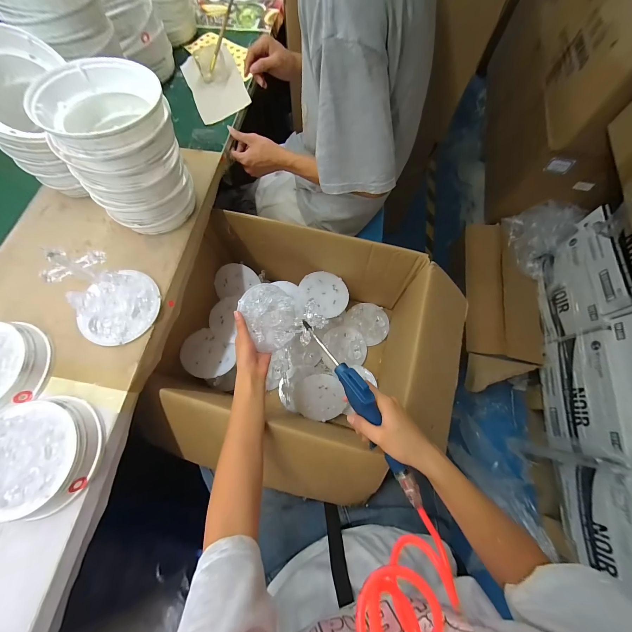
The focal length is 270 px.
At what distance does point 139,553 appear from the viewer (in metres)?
0.639

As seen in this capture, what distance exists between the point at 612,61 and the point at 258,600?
140.3 cm

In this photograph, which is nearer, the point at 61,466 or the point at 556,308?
the point at 61,466

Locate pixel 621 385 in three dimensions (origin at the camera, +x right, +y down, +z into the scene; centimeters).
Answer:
(87.4, 20.0, 77.7)

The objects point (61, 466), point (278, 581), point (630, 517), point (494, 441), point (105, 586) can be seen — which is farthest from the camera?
point (494, 441)

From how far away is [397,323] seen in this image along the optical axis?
2.481ft

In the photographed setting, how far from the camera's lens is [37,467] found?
348 millimetres

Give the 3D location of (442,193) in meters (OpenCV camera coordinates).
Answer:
(0.700, -0.676, 1.497)

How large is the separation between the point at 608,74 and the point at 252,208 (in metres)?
1.073

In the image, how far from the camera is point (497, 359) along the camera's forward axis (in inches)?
39.56

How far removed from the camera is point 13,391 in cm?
38.8

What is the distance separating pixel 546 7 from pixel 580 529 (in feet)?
6.201

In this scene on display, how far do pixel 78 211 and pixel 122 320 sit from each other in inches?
10.29

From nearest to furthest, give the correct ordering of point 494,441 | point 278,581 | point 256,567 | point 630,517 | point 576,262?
point 256,567 < point 278,581 < point 630,517 < point 576,262 < point 494,441

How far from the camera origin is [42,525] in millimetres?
344

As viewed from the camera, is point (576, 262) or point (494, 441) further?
point (494, 441)

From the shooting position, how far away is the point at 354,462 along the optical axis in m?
0.468

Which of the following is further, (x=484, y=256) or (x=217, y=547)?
(x=484, y=256)

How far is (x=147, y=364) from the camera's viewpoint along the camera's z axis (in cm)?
43.9

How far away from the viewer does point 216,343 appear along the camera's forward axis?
26.62 inches

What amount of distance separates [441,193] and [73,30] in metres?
1.530

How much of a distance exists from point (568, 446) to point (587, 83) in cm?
113.7

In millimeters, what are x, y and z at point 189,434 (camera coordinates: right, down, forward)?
(-243, 226, 519)
